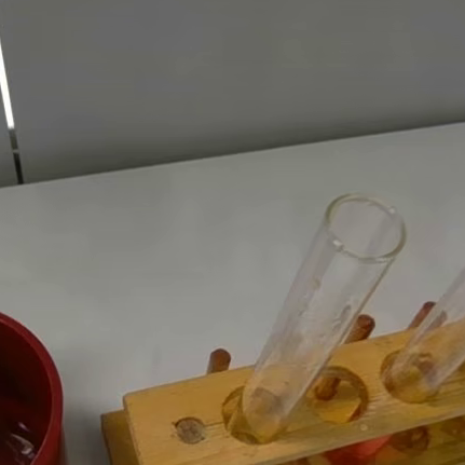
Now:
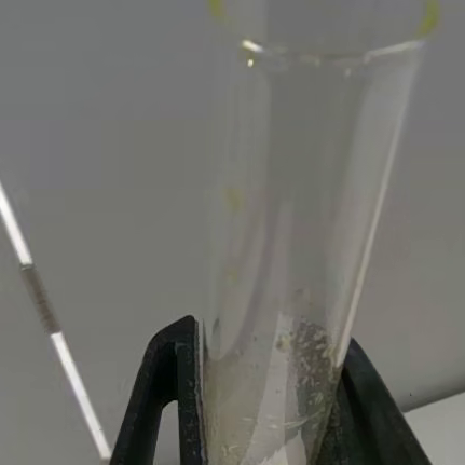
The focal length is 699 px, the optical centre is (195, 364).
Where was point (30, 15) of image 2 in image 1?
out of view
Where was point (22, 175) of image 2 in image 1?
out of view
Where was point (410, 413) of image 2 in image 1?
[360, 140]
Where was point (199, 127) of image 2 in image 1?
out of view
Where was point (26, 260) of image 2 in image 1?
out of view
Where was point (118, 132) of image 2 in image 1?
out of view
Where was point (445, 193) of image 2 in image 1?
out of view
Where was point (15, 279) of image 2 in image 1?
out of view
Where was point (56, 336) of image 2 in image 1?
out of view
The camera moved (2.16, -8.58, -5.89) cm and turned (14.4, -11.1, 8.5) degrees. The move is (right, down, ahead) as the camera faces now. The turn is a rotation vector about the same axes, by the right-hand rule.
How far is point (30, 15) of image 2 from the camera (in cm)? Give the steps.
Match in image 1: out of view, so can't triangulate
Estimated depth ~ 27.0 cm
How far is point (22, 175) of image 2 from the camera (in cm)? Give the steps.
Match in image 1: out of view, so can't triangulate
Estimated depth ~ 31.2 cm
